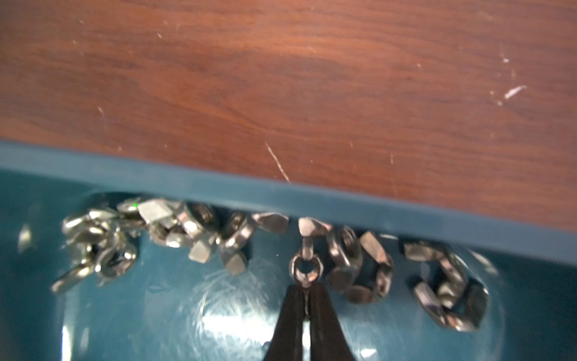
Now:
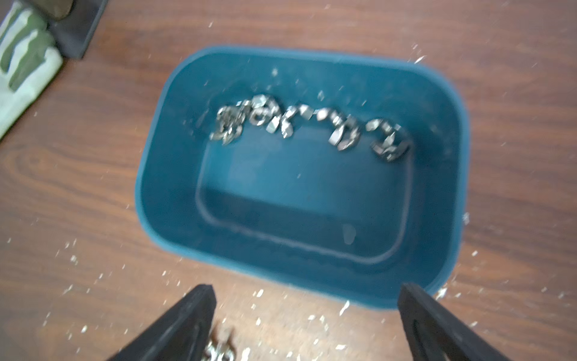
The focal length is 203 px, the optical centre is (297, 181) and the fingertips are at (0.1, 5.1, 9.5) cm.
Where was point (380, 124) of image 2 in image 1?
[432, 254]
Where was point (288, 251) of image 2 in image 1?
out of view
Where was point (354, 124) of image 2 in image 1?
[379, 256]
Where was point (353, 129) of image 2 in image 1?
[380, 269]
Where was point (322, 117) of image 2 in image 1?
[307, 229]
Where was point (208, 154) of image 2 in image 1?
[74, 306]
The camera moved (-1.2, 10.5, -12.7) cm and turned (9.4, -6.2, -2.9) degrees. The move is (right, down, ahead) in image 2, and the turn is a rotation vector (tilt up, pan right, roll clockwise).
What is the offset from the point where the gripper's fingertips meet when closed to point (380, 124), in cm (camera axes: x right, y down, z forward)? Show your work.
Match in image 1: (432, 254)
Lens distortion: small
Without the rotation = (432, 254) rotated by (-9.4, 6.2, 2.9) degrees = (475, 312)
Disparity in y = 312 - 124 = 188 px
Pixels from centre = 312 - 181 = 131 px
Depth = (focal length * move down - pixels from centre * move ahead) / disparity = (203 * 10.5 - 131 * (-12.7)) / 188 = (2131.5 - (-1663.7)) / 188 = 3795.2 / 188 = 20.2 cm
Right of the camera ≈ 8.2 cm
Down from the camera ≈ -5.3 cm
From the fingertips = (right, down, depth) - fingertips = (8.2, -5.3, 20.2) - (0.1, 5.1, 9.5) = (8.1, -10.4, 10.7) cm
Between the fingers? no
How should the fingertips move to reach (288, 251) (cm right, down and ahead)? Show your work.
Match in image 1: out of view, so can't triangulate
Depth ≈ 20.0 cm
Right of the camera ≈ -0.9 cm
Down from the camera ≈ 6.5 cm
From the fingertips = (right, down, depth) - fingertips = (-0.9, 6.5, 20.0) - (0.1, 5.1, 9.5) = (-1.0, 1.4, 10.5) cm
Between the fingers? no
